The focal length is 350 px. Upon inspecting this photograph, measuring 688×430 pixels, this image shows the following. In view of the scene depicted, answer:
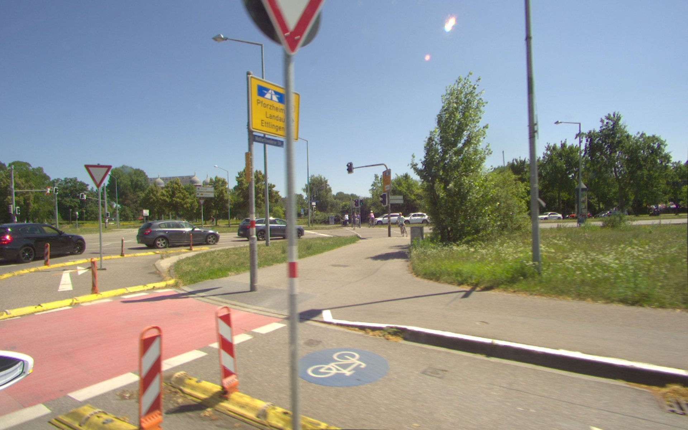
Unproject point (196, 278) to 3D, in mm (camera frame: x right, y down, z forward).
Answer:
(-3672, 1365, 8702)

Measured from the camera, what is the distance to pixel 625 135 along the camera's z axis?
3228cm

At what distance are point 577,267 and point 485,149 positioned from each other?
21.4 ft

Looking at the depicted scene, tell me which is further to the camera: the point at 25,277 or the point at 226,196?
the point at 226,196

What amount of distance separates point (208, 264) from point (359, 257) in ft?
16.9

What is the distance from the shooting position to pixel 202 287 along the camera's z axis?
802 cm

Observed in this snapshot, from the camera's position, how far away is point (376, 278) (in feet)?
27.2

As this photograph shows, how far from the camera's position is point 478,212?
13206 mm

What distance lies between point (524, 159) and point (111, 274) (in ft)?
209

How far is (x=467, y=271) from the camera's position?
7.49 metres

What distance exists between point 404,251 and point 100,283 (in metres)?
10.0

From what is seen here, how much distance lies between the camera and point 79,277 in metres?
9.41

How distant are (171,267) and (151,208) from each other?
79511 millimetres

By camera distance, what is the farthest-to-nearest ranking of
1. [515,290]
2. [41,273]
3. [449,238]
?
[449,238]
[41,273]
[515,290]

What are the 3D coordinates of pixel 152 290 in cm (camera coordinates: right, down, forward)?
(-417, 145, 767)

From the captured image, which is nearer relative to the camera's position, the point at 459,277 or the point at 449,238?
the point at 459,277

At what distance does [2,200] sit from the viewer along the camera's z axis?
6484 centimetres

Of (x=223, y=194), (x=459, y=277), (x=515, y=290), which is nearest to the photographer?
(x=515, y=290)

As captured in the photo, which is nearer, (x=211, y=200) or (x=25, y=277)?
(x=25, y=277)

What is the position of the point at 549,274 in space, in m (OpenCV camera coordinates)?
(4.00, 1.00, 6.88)

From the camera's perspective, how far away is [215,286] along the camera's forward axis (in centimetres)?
806

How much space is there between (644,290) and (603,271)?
987 millimetres

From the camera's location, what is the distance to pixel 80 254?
15.0m
